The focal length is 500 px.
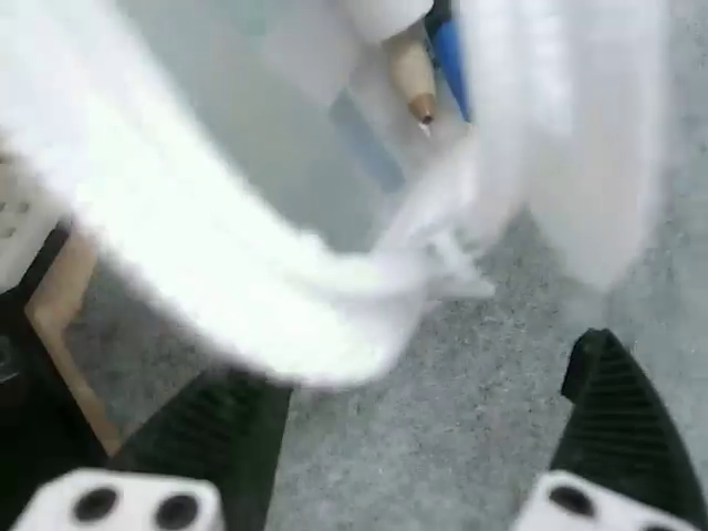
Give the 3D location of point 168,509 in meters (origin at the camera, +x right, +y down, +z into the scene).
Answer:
(-0.026, 0.036, 0.073)

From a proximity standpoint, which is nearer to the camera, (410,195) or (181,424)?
(181,424)

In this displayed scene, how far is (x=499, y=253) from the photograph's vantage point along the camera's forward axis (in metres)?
0.225

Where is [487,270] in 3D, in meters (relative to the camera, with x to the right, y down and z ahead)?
(0.062, 0.005, 0.225)

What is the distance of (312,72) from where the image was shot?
21.3 centimetres

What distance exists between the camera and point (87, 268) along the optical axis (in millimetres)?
212

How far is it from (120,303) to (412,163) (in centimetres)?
13.9

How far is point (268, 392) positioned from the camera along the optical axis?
0.350 feet

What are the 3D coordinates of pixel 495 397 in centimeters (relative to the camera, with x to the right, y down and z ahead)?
(6.7, 6.3, 22.8)

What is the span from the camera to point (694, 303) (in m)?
0.233

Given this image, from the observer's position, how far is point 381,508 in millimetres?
227

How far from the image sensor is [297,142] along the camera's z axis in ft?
0.705

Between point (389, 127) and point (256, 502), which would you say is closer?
point (256, 502)

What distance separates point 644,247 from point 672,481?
17.9cm

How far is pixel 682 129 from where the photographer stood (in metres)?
0.228

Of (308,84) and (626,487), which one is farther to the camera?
(308,84)

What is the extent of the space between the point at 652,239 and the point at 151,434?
227 millimetres

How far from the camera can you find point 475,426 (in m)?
0.229

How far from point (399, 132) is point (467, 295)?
7.8 centimetres

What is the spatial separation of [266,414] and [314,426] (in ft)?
0.424
